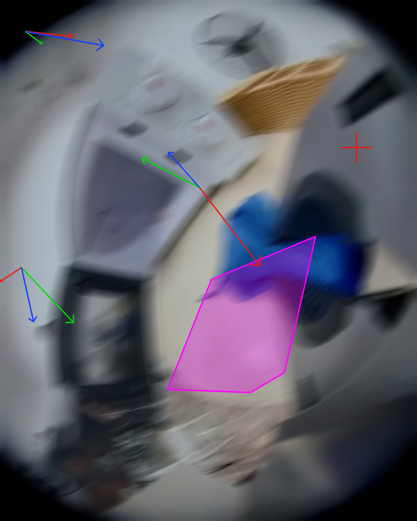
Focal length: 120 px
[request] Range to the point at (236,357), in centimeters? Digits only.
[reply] 12.6
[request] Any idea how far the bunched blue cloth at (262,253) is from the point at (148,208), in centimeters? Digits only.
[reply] 46.3
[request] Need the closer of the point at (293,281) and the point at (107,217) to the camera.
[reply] point at (293,281)
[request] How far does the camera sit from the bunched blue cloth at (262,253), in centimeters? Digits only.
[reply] 10.3
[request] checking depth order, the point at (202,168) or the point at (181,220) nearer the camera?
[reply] point at (202,168)
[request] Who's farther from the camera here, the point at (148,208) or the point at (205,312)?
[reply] point at (148,208)
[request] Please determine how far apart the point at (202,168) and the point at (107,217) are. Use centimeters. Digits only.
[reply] 40.6
